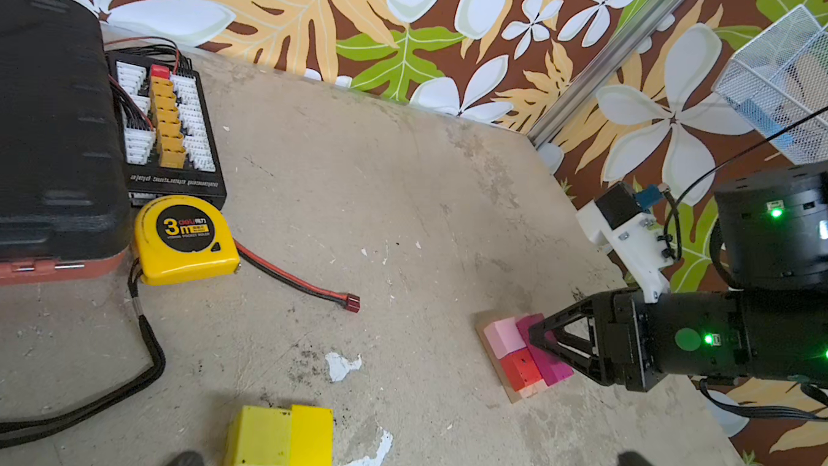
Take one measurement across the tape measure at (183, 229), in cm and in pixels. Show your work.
Real size ≈ 5.6 cm
Opposite edges: (177, 195), (192, 280)
Size in the image = √((192 − 177)² + (280 − 195)²) = 86 px
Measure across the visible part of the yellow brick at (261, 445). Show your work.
Real size ≈ 3.3 cm
Opposite edges: (226, 442), (289, 448)
Size in the image = √((289 − 226)² + (448 − 442)²) = 63 px
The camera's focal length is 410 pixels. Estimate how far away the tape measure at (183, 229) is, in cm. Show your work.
Depth = focal length × real size / size in the image = 410 × 5.6 / 86 = 26.7 cm
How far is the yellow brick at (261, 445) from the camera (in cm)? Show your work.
Depth = focal length × real size / size in the image = 410 × 3.3 / 63 = 21.5 cm
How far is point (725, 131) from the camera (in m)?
0.632
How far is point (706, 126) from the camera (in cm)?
65.1
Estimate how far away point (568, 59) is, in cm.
72.9
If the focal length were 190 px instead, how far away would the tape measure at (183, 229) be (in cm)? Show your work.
Depth = focal length × real size / size in the image = 190 × 5.6 / 86 = 12.4 cm
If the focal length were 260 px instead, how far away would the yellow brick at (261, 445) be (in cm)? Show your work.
Depth = focal length × real size / size in the image = 260 × 3.3 / 63 = 13.6 cm
